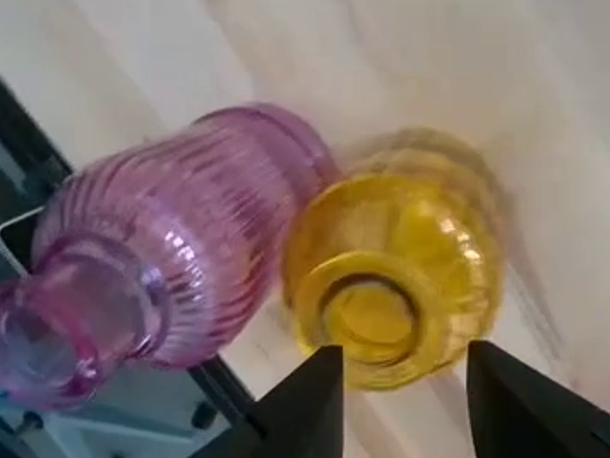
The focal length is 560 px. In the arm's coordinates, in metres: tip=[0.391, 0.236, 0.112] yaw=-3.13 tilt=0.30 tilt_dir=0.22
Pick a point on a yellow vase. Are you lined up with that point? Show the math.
Yellow vase: pixel (393, 280)
Where the gripper would land: (431, 307)
Gap right in the picture ≈ -0.010 m
Gap up in the picture ≈ 0.006 m
Picture right, in the arm's axes = (cos(yaw), sin(yaw)) = (cos(-3.13), sin(-3.13)) = (-1.000, -0.012)
Picture up, in the arm's axes = (-sin(yaw), cos(yaw)) = (0.012, -1.000)
Move = gap right · picture right + gap up · picture up = -0.010 · (-1.000, -0.012) + 0.006 · (0.012, -1.000) = (0.010, -0.006) m
New position = tip + move = (0.391, 0.236) + (0.010, -0.006) = (0.401, 0.230) m
Length of the move = √(0.010² + (-0.006)²) = 0.012 m
Lined up (within 0.02 m)? 0.012 < 0.02, so yes
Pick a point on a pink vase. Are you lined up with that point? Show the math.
Pink vase: pixel (165, 235)
Where the gripper would land: (431, 307)
Gap right in the picture ≈ -0.068 m
Gap up in the picture ≈ 0.013 m
Picture right, in the arm's axes = (cos(yaw), sin(yaw)) = (cos(-3.13), sin(-3.13)) = (-1.000, -0.012)
Picture up, in the arm's axes = (-sin(yaw), cos(yaw)) = (0.012, -1.000)
Move = gap right · picture right + gap up · picture up = -0.068 · (-1.000, -0.012) + 0.013 · (0.012, -1.000) = (0.068, -0.012) m
New position = tip + move = (0.391, 0.236) + (0.068, -0.012) = (0.459, 0.224) m
Length of the move = √(0.068² + (-0.012)²) = 0.069 m
Lined up (within 0.02 m)? 0.069 ≥ 0.02, so no
